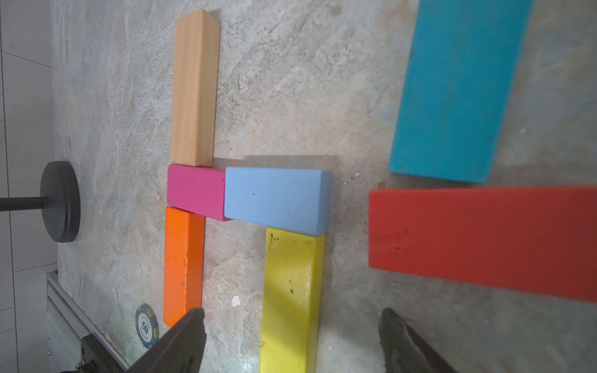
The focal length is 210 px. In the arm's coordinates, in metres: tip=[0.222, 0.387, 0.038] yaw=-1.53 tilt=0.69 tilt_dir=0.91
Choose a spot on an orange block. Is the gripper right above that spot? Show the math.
Orange block: at (183, 261)
Spot straight below the gripper: (300, 307)
Gap right in the image ≈ -0.094 m
Gap up in the image ≈ 0.006 m
Image right, in the arm's axes = (cos(yaw), sin(yaw)) = (cos(-1.53), sin(-1.53)) = (0.041, -0.999)
Image up, in the arm's axes = (-sin(yaw), cos(yaw)) = (0.999, 0.041)
Move = gap right × image right + gap up × image up = -0.094 × (0.041, -0.999) + 0.006 × (0.999, 0.041) = (0.002, 0.094) m
Target = tip + move = (0.222, 0.387) + (0.002, 0.094) = (0.224, 0.481) m
Distance to move = √(0.002² + 0.094²) = 0.094 m
Lined up (within 0.02 m)? 0.094 ≥ 0.02, so no
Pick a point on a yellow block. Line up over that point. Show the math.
Yellow block: at (291, 297)
Spot straight below the gripper: (300, 307)
Gap right in the image ≈ -0.006 m
Gap up in the image ≈ 0.003 m
Image right, in the arm's axes = (cos(yaw), sin(yaw)) = (cos(-1.53), sin(-1.53)) = (0.041, -0.999)
Image up, in the arm's axes = (-sin(yaw), cos(yaw)) = (0.999, 0.041)
Move = gap right × image right + gap up × image up = -0.006 × (0.041, -0.999) + 0.003 × (0.999, 0.041) = (0.003, 0.006) m
Target = tip + move = (0.222, 0.387) + (0.003, 0.006) = (0.225, 0.393) m
Distance to move = √(0.003² + 0.006²) = 0.007 m
Lined up before moving (within 0.02 m)? 0.007 < 0.02, so yes
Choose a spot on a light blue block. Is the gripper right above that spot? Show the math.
Light blue block: at (276, 200)
Spot straight below the gripper: (300, 307)
Gap right in the image ≈ -0.013 m
Gap up in the image ≈ 0.050 m
Image right, in the arm's axes = (cos(yaw), sin(yaw)) = (cos(-1.53), sin(-1.53)) = (0.041, -0.999)
Image up, in the arm's axes = (-sin(yaw), cos(yaw)) = (0.999, 0.041)
Move = gap right × image right + gap up × image up = -0.013 × (0.041, -0.999) + 0.050 × (0.999, 0.041) = (0.049, 0.015) m
Target = tip + move = (0.222, 0.387) + (0.049, 0.015) = (0.271, 0.402) m
Distance to move = √(0.049² + 0.015²) = 0.051 m
Lined up (within 0.02 m)? 0.051 ≥ 0.02, so no
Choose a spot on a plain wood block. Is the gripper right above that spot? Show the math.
Plain wood block: at (193, 87)
Spot straight below the gripper: (300, 307)
Gap right in the image ≈ -0.078 m
Gap up in the image ≈ 0.115 m
Image right, in the arm's axes = (cos(yaw), sin(yaw)) = (cos(-1.53), sin(-1.53)) = (0.041, -0.999)
Image up, in the arm's axes = (-sin(yaw), cos(yaw)) = (0.999, 0.041)
Move = gap right × image right + gap up × image up = -0.078 × (0.041, -0.999) + 0.115 × (0.999, 0.041) = (0.112, 0.083) m
Target = tip + move = (0.222, 0.387) + (0.112, 0.083) = (0.334, 0.470) m
Distance to move = √(0.112² + 0.083²) = 0.139 m
Lined up (within 0.02 m)? 0.139 ≥ 0.02, so no
